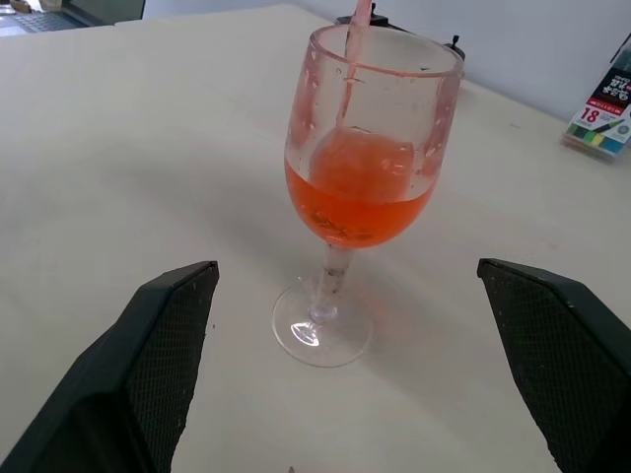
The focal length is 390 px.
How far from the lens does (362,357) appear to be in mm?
242

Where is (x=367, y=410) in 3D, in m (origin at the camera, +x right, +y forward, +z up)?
(0.031, 0.217, -0.097)

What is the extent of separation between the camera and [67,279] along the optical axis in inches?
10.01

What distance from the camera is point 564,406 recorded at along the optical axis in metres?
0.07

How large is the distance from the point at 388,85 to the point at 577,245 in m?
0.31

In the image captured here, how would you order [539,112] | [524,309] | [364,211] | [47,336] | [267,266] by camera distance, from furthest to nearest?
[539,112]
[267,266]
[47,336]
[364,211]
[524,309]

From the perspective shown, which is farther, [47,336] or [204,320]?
[47,336]

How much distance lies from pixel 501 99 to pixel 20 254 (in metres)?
0.66

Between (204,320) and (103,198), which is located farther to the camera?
(103,198)

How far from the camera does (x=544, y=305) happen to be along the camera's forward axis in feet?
0.25

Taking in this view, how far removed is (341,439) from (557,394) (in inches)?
6.10

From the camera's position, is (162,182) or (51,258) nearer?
(51,258)

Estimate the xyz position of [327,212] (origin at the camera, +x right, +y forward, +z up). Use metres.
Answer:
(0.007, 0.173, 0.011)

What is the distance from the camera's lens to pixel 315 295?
263 mm

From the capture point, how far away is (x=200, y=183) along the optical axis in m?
0.35

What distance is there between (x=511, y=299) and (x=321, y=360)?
0.17 meters

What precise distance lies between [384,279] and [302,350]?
89mm

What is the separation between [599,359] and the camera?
62mm

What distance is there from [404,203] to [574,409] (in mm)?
113

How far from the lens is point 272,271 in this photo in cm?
28.3

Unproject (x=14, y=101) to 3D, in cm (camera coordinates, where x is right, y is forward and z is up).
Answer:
(-32.1, 41.1, 14.6)

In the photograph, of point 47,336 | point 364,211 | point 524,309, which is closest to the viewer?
point 524,309

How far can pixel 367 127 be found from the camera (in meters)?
0.15
